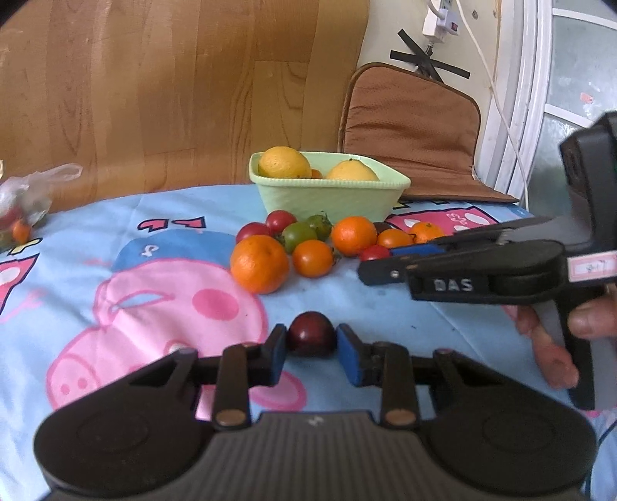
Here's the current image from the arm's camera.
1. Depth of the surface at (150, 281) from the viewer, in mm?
About 196 millimeters from the camera.
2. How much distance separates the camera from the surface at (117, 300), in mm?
Its depth is about 173 millimeters.
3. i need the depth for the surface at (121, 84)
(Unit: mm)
Approximately 290 millimeters.
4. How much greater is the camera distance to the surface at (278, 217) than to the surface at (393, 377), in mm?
I'd say 173 millimeters.
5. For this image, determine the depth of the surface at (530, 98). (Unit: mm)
I'd estimate 458 millimeters.
